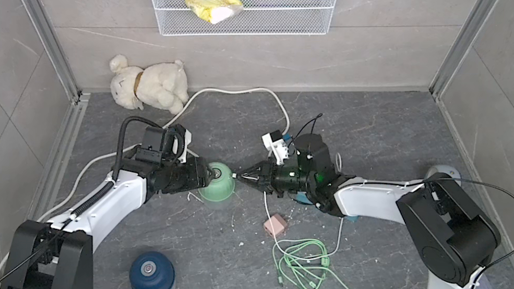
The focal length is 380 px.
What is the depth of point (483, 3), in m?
1.006
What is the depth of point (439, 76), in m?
1.227
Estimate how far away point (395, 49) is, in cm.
116.2
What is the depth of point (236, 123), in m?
1.149
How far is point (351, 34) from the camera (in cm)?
110.5
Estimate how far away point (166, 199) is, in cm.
98.8
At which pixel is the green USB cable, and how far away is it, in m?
(304, 262), 0.880 m
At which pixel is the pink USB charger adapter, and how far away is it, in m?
(276, 225), 0.915 m
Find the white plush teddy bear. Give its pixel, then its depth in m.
(159, 85), 1.110 m
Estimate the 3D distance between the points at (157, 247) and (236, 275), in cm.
19.9
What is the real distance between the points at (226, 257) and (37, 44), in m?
0.793
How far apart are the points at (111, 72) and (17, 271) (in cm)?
79.1
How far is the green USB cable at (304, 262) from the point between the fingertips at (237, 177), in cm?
25.0
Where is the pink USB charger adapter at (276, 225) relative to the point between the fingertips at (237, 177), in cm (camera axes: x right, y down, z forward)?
9.4, 11.9, 2.5
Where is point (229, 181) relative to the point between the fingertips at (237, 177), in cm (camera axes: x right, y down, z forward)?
-1.8, 1.2, 0.4
